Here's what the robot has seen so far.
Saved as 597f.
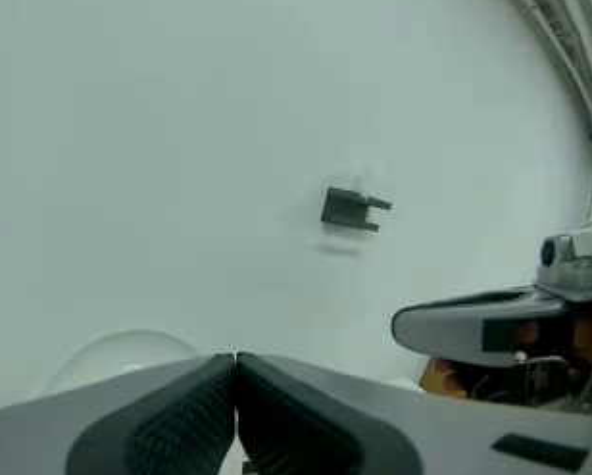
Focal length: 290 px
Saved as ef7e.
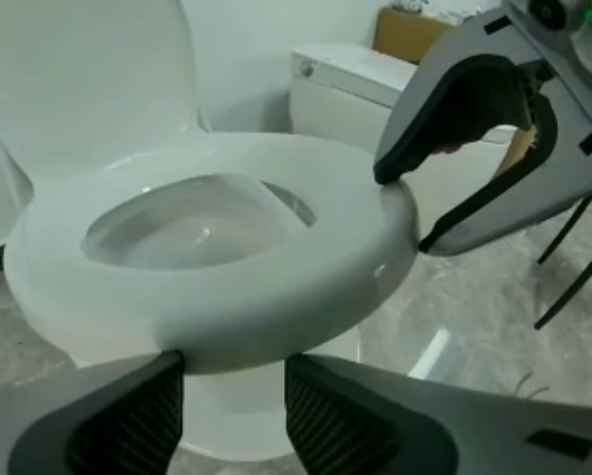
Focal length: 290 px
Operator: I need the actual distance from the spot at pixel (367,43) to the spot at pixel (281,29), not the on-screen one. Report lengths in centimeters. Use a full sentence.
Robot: From the spot at pixel (367,43) to the spot at pixel (281,29) it is 57.6 cm.
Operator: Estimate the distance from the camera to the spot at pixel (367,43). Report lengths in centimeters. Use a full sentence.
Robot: Relative to the camera, the spot at pixel (367,43) sits at a depth of 124.0 cm.
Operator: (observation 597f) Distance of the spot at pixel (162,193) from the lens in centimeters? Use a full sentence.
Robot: The spot at pixel (162,193) sits 59.2 cm from the camera.
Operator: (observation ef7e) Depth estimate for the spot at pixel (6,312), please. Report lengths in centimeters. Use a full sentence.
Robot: The spot at pixel (6,312) appears at a camera distance of 54.8 cm.
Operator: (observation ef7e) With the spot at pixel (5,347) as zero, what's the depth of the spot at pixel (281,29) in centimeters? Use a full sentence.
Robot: Taking the spot at pixel (5,347) as the reference, the spot at pixel (281,29) is farther away by 38.8 cm.
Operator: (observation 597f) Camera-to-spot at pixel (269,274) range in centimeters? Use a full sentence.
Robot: The scene depth at the spot at pixel (269,274) is 79.1 cm.
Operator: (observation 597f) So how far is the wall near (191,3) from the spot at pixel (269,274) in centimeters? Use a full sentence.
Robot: The real-world distance between the wall near (191,3) and the spot at pixel (269,274) is approximately 71.2 cm.
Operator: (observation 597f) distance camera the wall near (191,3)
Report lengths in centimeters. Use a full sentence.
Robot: The wall near (191,3) is at a depth of 50.7 cm.
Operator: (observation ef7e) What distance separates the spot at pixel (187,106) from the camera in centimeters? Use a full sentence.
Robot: From where the picture was taken, the spot at pixel (187,106) is about 45.9 cm away.
